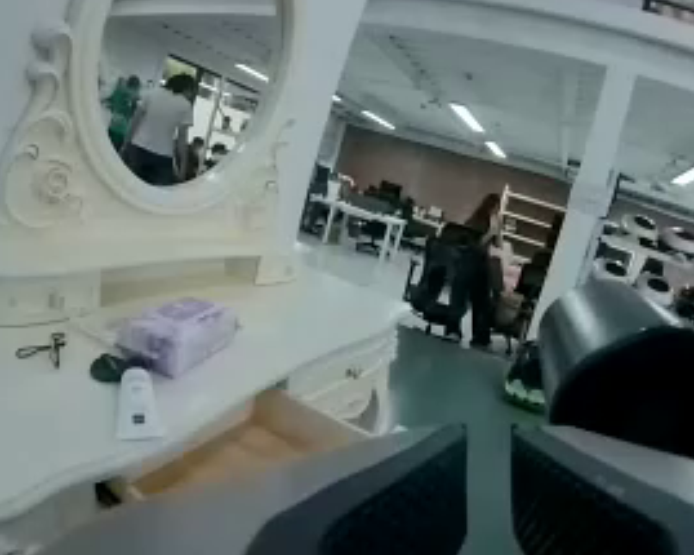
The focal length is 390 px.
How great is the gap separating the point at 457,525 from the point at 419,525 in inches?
0.82

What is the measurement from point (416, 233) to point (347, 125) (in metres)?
2.096

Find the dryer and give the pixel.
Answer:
(659, 383)

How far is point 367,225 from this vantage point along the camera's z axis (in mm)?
5514

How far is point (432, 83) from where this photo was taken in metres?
4.080

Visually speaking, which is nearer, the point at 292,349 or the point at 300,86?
the point at 292,349

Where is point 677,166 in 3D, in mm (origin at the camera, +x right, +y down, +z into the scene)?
(3467, -1185, 3049)

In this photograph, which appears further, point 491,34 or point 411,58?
point 411,58

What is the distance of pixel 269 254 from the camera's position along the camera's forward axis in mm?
979

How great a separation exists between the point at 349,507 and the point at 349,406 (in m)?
0.876

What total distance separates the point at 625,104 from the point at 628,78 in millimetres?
192

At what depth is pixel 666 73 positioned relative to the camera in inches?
69.48

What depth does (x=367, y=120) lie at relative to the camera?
5.640 m

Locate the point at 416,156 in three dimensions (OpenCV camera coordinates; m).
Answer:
(0.987, -1.826, 5.627)

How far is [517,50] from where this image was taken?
2478 millimetres

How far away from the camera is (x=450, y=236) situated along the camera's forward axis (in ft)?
9.565

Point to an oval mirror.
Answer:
(181, 63)

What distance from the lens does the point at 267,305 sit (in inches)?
34.67
